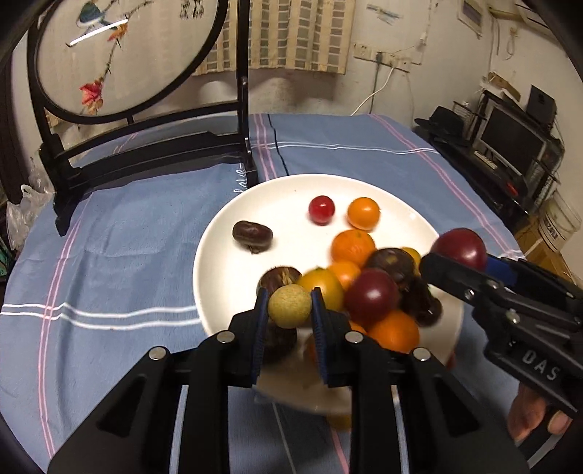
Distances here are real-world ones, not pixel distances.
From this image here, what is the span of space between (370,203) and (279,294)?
0.167 meters

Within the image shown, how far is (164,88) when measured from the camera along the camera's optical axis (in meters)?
0.220

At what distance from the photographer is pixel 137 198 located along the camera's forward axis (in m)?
0.275

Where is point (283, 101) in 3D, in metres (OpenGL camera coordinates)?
(-0.024, 0.627, -0.878)

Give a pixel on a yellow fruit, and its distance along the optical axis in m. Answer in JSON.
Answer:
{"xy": [290, 305], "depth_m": 0.107}

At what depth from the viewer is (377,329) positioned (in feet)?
0.457

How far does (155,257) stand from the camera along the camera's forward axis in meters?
0.214

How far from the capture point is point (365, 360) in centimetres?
6.4

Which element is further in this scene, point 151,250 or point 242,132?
point 242,132

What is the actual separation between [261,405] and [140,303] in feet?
0.473

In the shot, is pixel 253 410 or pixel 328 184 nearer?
pixel 253 410

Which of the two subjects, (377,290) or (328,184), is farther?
(328,184)

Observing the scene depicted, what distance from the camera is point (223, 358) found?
0.068m

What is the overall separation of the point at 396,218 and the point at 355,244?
0.321 feet

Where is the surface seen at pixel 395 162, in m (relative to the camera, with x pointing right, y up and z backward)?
(0.208, 0.150, -0.383)

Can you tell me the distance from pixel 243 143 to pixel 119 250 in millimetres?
219

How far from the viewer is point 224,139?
30.3 centimetres

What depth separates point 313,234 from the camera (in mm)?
243
